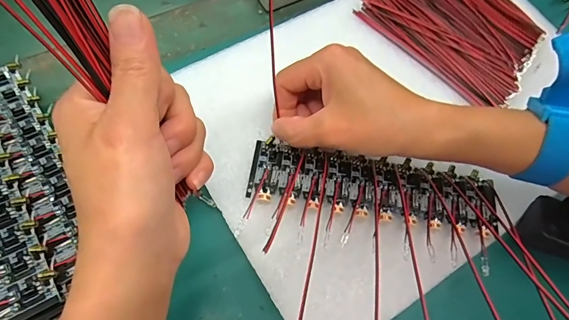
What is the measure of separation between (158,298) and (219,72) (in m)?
0.175

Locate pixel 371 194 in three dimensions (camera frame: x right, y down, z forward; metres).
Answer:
(0.057, 0.023, 0.244)

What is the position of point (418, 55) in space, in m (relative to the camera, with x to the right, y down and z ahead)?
(0.106, -0.082, 0.292)

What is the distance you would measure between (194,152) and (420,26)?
217mm

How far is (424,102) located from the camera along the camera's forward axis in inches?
8.03

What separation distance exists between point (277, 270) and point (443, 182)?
0.126m

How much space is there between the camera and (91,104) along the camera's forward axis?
14.4cm

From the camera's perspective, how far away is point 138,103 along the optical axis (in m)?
0.139

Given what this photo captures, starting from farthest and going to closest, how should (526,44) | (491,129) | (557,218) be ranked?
(526,44) > (557,218) > (491,129)

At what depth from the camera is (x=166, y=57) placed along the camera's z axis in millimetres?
290

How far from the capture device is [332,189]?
243mm

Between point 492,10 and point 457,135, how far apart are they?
0.535ft

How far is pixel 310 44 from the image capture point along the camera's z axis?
0.293 meters

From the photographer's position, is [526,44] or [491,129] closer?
[491,129]

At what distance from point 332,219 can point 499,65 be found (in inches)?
6.98

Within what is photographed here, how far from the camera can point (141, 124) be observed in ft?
0.450

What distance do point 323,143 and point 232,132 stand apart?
0.076 metres

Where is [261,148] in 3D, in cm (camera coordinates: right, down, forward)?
(-1.5, -0.8, 25.2)

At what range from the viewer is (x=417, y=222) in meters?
0.238

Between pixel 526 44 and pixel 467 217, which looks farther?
pixel 526 44

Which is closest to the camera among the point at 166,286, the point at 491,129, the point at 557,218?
the point at 166,286

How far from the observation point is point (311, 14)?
30.3 centimetres

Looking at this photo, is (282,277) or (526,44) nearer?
(282,277)
